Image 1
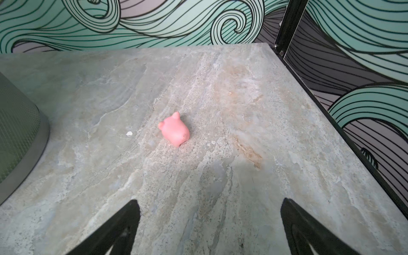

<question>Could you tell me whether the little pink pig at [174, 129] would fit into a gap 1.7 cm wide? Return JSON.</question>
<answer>{"answer": false}</answer>
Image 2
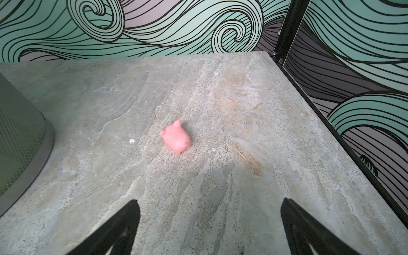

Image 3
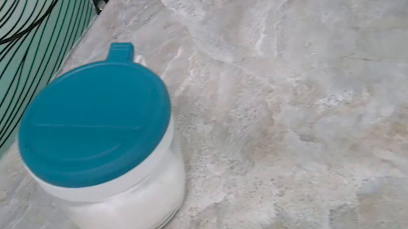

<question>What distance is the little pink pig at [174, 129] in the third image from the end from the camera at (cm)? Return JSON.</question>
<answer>{"answer_cm": 19}</answer>
